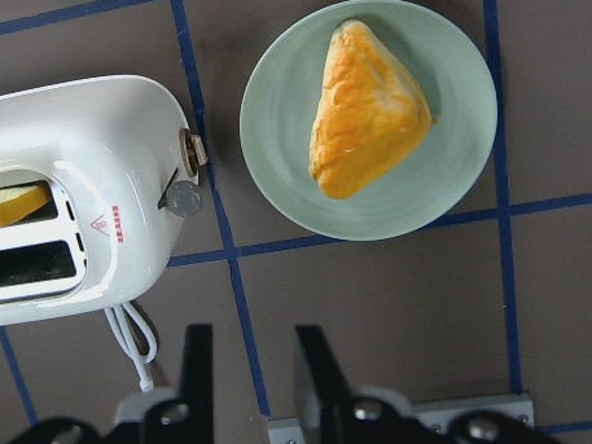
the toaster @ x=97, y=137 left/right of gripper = left
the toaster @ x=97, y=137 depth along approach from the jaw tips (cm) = 20.8
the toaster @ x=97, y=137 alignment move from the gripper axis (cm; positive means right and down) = [-8.0, -4.4]
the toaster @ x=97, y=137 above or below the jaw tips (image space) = above
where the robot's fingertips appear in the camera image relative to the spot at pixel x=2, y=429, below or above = above
